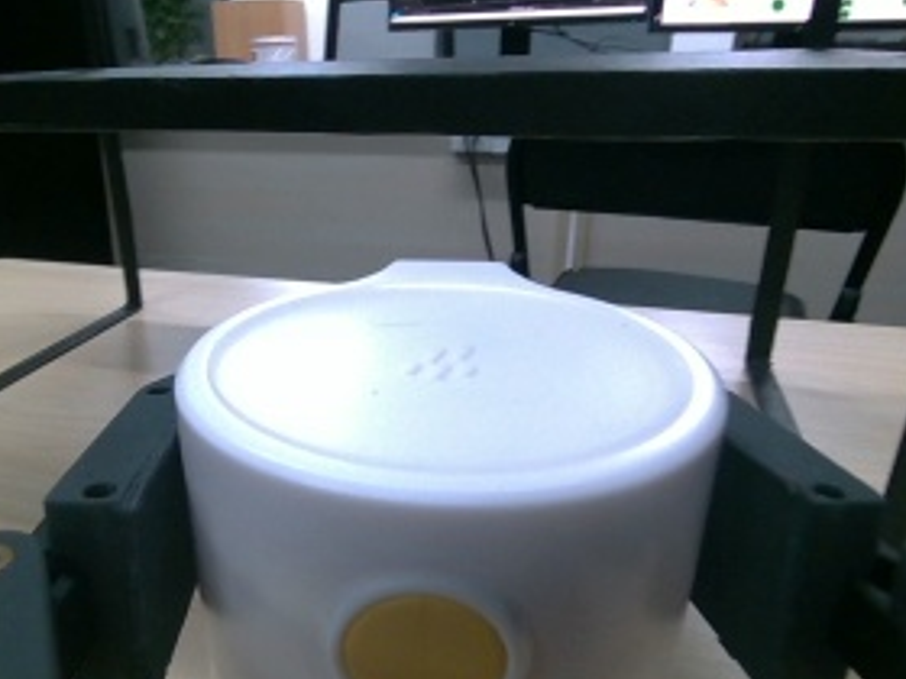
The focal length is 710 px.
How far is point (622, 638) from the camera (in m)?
0.068
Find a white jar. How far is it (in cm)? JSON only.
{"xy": [454, 428], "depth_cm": 6.6}
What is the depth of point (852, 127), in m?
0.201
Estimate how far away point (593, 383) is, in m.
0.074
